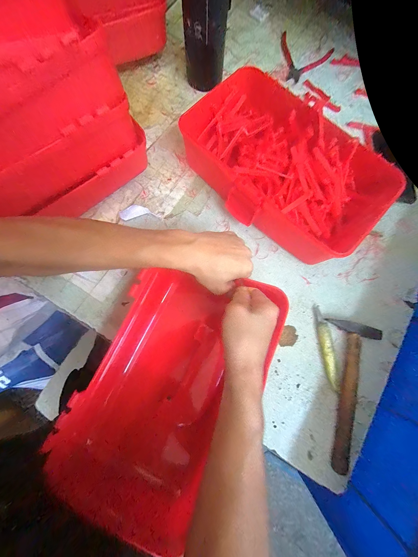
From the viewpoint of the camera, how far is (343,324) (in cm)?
34.6

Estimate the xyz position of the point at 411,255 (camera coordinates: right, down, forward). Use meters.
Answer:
(0.398, -0.045, 0.387)

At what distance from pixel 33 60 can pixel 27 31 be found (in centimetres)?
2.1

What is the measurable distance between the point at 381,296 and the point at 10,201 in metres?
0.61

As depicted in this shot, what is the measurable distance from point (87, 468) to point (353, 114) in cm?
81.1

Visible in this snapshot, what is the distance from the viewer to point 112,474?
27.3 centimetres

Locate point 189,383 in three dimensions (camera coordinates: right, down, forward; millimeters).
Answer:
(-35, 186, 351)

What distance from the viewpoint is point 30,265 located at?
0.21m

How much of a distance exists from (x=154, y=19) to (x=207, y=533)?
75.2 centimetres

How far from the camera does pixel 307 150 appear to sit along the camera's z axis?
340mm

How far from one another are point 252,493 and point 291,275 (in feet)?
0.98

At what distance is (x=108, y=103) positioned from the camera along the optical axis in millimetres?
259

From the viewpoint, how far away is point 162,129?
0.42 metres

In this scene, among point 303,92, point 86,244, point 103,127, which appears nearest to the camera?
point 86,244

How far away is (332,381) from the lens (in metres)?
0.33

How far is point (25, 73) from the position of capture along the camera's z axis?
0.672 ft

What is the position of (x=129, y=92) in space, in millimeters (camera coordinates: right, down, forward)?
(-175, -412, 436)

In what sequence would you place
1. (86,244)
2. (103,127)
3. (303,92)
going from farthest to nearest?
(303,92) → (103,127) → (86,244)

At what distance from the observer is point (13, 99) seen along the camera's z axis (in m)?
0.21

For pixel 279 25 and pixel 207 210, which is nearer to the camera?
pixel 207 210

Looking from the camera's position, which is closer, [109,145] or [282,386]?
[109,145]

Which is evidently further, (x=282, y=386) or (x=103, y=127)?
(x=282, y=386)

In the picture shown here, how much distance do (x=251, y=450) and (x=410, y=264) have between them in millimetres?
445
